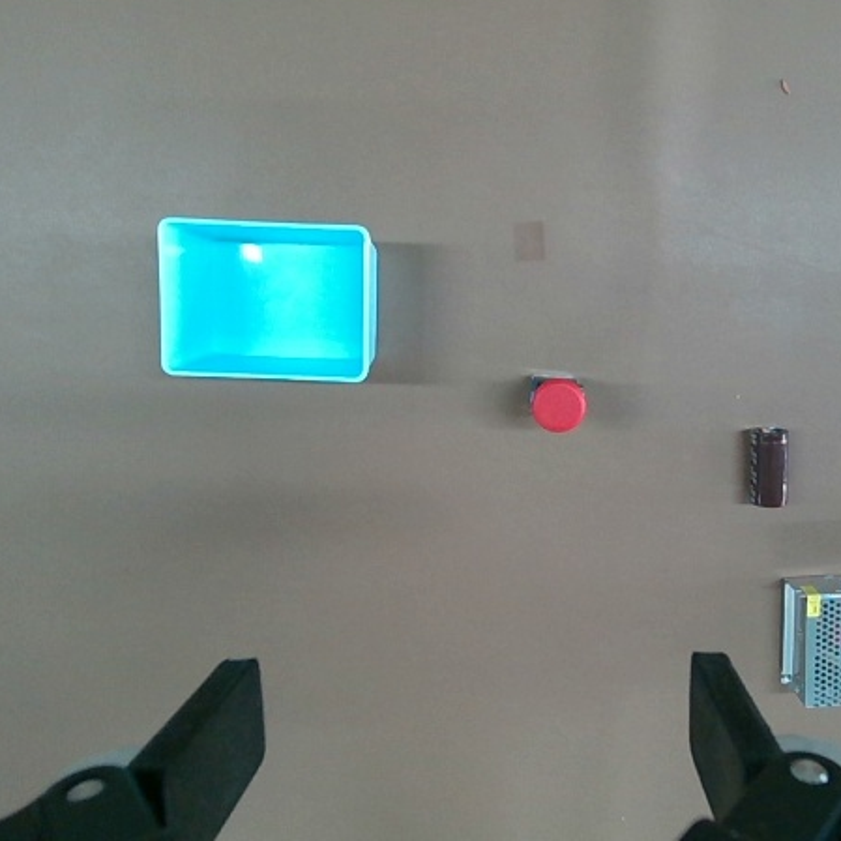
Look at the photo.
Please report the distance between the fingertips and the red button. Tell me briefly.

Measured from the fingertips, the red button is 366 mm away.

